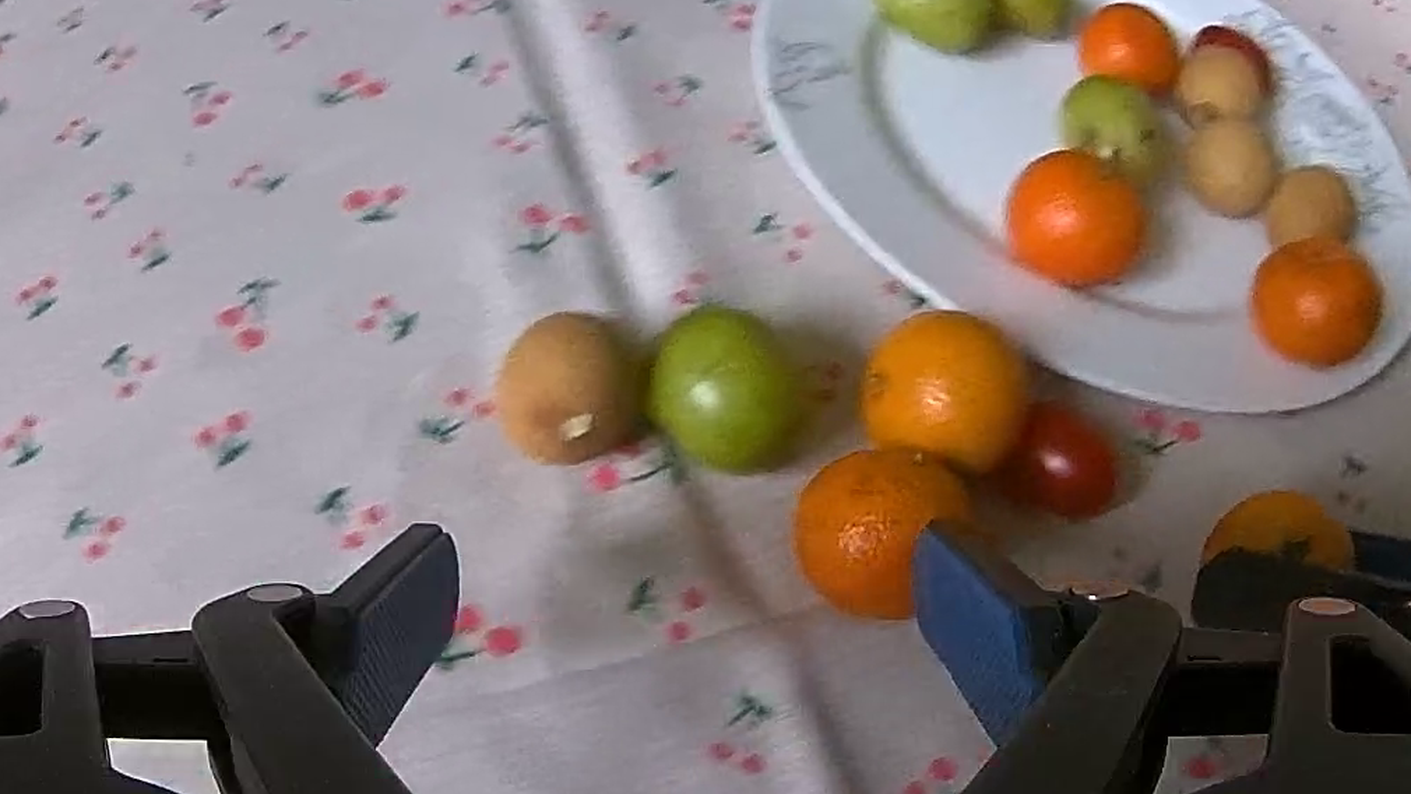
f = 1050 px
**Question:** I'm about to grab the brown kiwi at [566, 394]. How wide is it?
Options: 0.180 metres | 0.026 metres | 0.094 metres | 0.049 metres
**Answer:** 0.026 metres

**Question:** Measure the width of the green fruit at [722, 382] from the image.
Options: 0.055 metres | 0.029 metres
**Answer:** 0.029 metres

